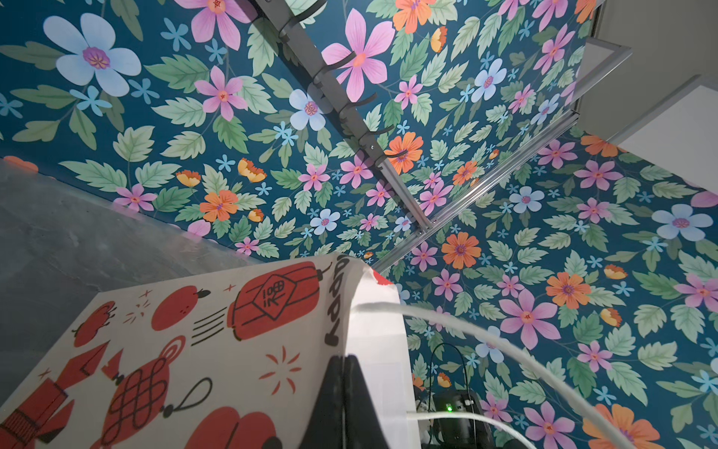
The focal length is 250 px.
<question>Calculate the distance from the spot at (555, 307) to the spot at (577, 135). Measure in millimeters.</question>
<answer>about 492 mm</answer>
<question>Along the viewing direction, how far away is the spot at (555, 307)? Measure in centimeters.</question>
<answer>about 64.6 cm</answer>
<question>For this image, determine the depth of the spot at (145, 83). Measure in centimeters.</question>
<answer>about 35.7 cm</answer>
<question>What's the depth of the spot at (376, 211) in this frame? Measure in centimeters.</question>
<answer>about 74.9 cm</answer>
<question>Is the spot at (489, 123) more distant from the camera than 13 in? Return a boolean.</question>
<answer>true</answer>
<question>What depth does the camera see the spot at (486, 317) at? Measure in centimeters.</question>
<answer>about 71.9 cm</answer>
